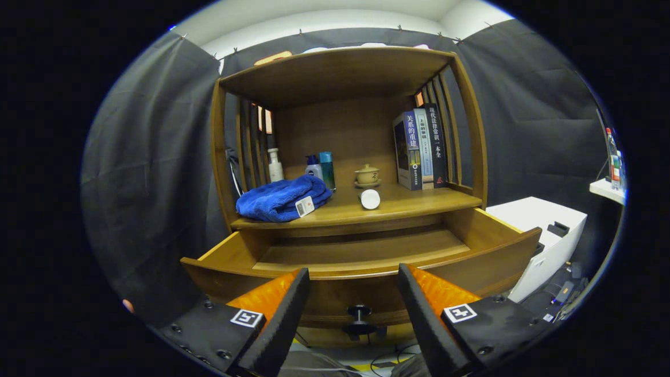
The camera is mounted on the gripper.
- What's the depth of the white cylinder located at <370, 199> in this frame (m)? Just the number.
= 0.398
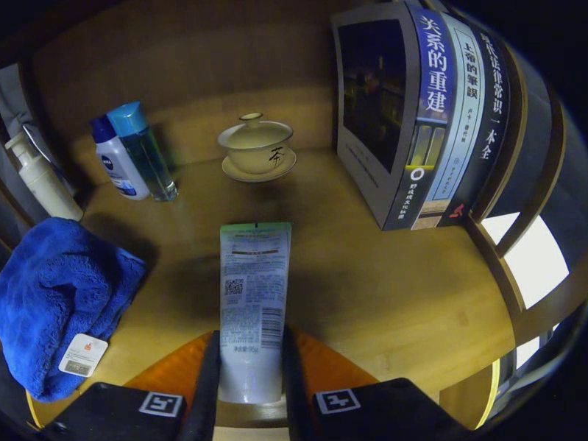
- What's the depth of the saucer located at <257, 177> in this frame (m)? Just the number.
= 0.326
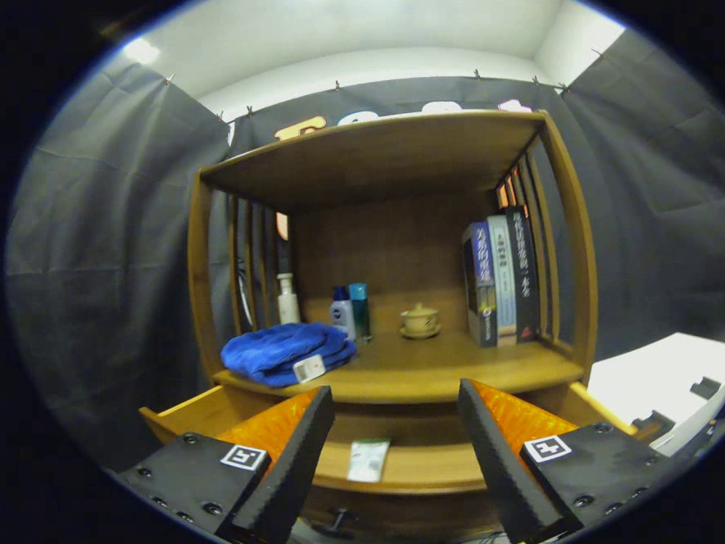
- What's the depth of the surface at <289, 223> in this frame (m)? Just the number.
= 0.719
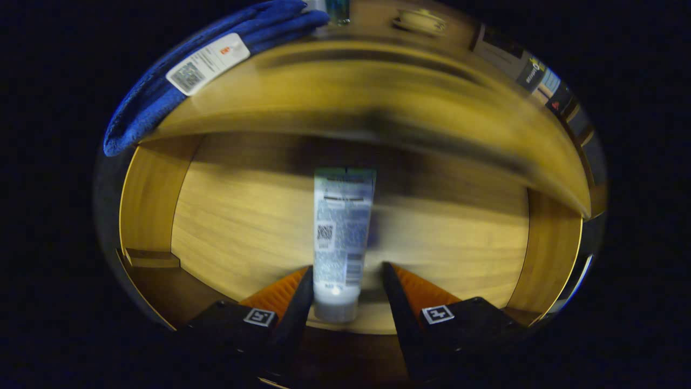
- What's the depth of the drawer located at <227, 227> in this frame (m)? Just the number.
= 0.149
